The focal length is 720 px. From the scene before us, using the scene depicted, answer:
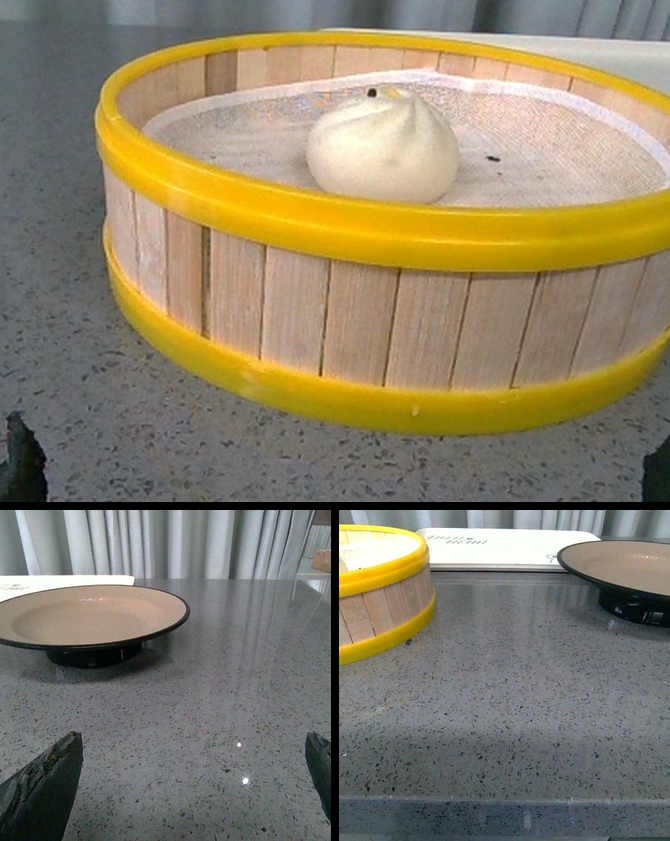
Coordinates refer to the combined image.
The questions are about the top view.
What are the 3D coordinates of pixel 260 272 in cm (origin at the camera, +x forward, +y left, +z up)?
(18.7, 2.0, -0.6)

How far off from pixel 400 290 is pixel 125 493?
0.09 metres

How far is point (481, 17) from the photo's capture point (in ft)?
2.53

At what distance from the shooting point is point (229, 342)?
201 millimetres

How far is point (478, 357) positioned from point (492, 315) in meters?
0.01

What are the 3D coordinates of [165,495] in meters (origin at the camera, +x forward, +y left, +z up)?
(0.171, 0.042, -0.061)

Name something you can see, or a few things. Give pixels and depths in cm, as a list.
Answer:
- white pleated bun (380, 147): 26.3 cm
- yellow-rimmed wooden steamer basket (420, 298): 18.1 cm

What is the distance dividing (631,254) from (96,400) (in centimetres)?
15.0

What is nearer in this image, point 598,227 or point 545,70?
point 598,227

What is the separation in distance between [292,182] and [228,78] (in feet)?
0.26

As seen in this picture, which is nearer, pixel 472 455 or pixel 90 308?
pixel 472 455

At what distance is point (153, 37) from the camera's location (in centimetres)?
67.8

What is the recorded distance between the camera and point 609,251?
18.6 centimetres

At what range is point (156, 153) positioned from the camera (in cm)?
19.7

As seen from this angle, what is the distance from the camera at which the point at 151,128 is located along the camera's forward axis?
0.955 feet

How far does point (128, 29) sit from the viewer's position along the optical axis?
0.70m

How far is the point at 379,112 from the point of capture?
0.27m

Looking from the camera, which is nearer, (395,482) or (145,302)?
(395,482)
